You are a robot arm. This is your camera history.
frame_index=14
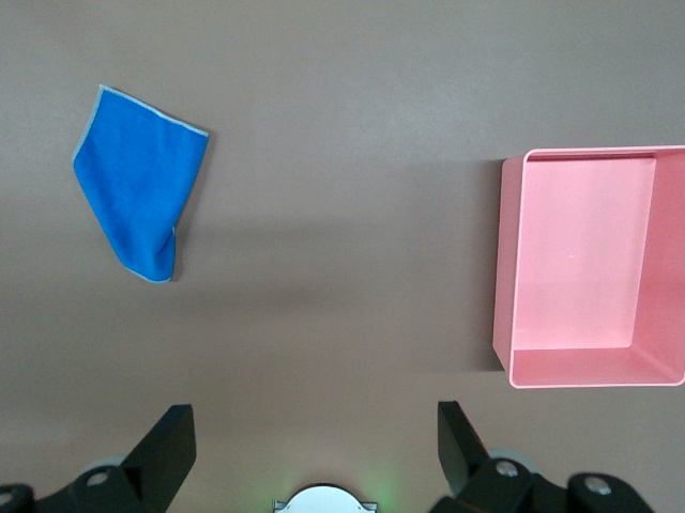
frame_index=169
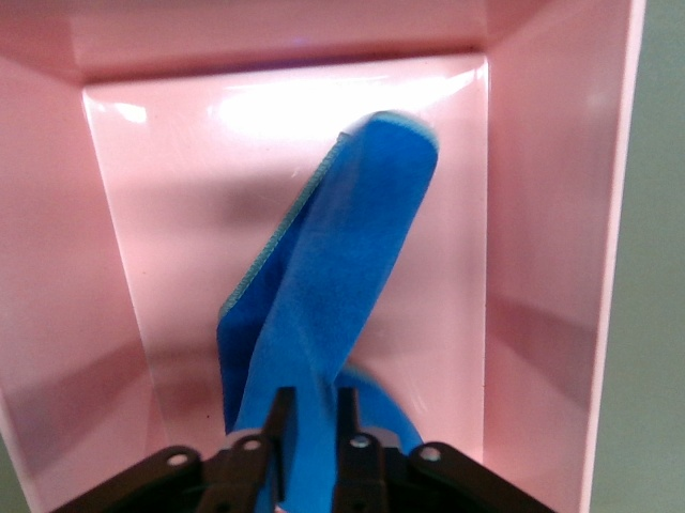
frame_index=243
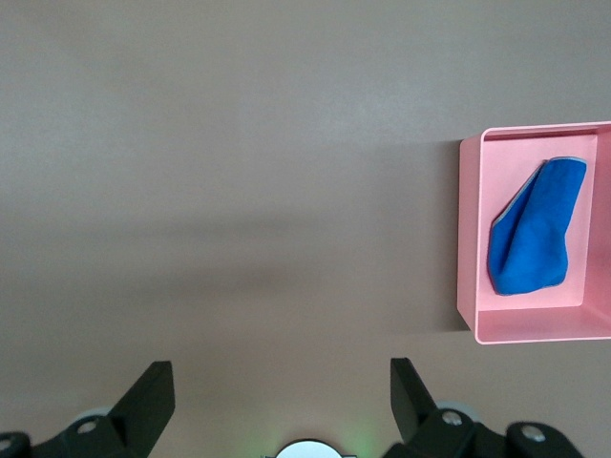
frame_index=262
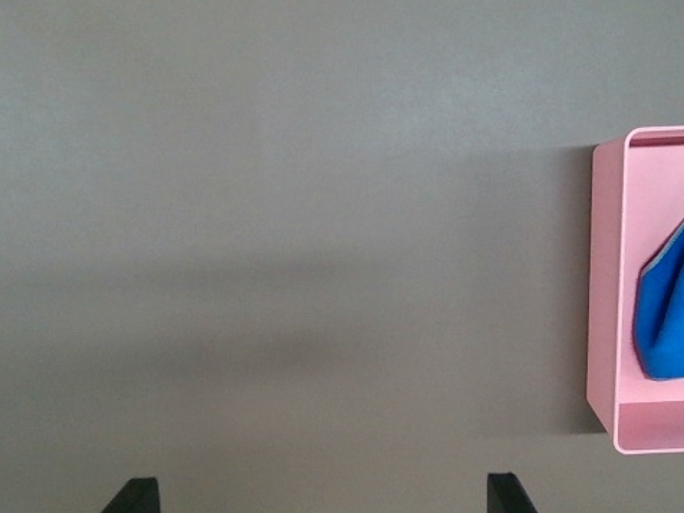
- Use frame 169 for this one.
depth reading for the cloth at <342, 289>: 0.19 metres
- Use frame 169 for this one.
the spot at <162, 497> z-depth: 0.10 metres
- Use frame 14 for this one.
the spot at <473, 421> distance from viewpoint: 0.69 metres
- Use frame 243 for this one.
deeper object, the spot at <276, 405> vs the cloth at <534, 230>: The spot at <276, 405>
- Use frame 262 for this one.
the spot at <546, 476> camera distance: 0.66 metres
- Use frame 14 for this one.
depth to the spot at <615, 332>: 0.65 metres
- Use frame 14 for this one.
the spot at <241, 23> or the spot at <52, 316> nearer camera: The spot at <241, 23>
